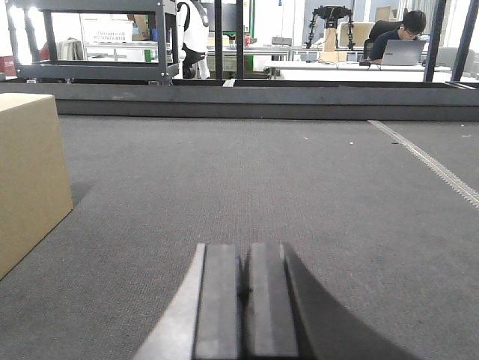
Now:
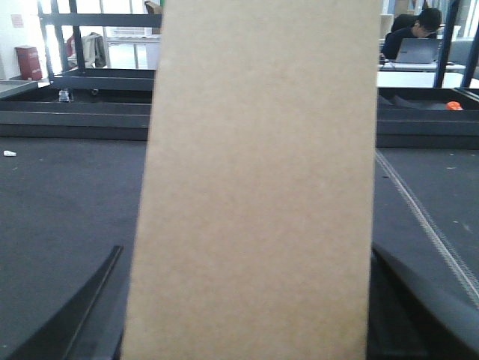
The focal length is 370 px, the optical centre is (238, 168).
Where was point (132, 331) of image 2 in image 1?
out of view
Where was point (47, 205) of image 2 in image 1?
out of view
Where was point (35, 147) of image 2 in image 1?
out of view
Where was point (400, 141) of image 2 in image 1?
[405, 114]
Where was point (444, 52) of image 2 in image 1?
[435, 44]
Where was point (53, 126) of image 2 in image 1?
hidden
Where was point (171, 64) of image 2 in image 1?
out of view
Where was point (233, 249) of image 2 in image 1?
out of view
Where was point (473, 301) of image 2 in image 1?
out of view
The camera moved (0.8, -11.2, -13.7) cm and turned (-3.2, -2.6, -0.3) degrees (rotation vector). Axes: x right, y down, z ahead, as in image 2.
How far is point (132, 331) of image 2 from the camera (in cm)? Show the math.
Match in image 1: out of view, so can't triangulate
Depth ≈ 8.6 cm
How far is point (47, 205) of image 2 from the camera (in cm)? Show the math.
Match in image 1: out of view, so can't triangulate
Depth ≈ 76.8 cm
